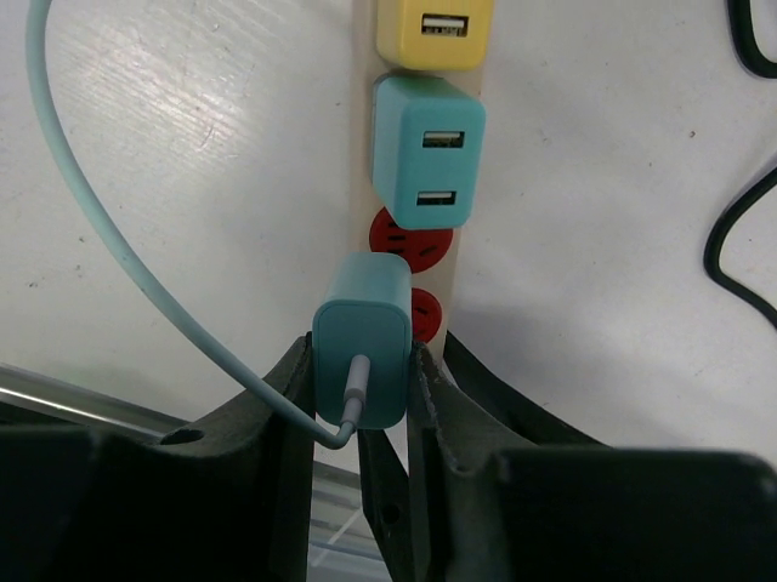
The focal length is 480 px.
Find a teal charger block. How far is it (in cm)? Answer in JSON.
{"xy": [362, 318], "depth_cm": 12.8}
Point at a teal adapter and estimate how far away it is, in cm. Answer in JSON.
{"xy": [430, 124], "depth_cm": 13.9}
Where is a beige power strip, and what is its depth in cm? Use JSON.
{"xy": [441, 275], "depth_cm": 21.2}
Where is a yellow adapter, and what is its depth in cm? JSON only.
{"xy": [425, 35], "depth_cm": 12.6}
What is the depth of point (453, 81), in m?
0.160
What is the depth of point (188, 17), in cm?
17.9
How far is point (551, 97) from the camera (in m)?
0.212
